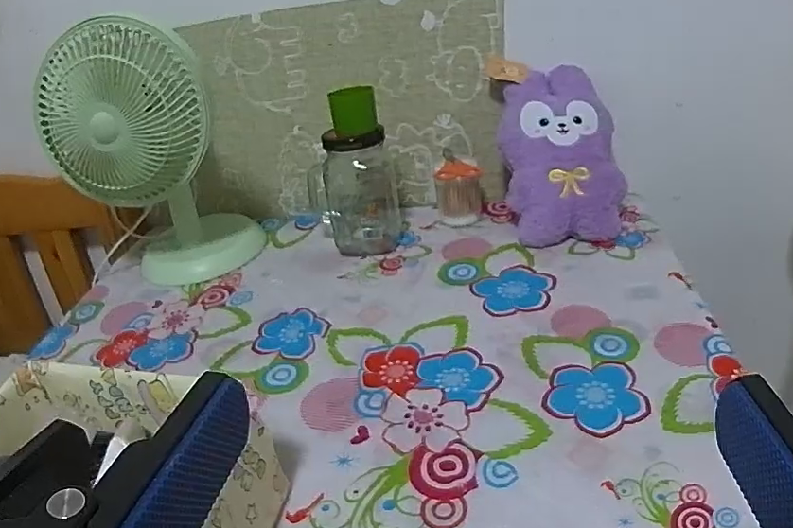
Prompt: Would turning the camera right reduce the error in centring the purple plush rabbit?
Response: Yes

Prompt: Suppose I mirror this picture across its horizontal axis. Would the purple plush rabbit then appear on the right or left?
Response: Right

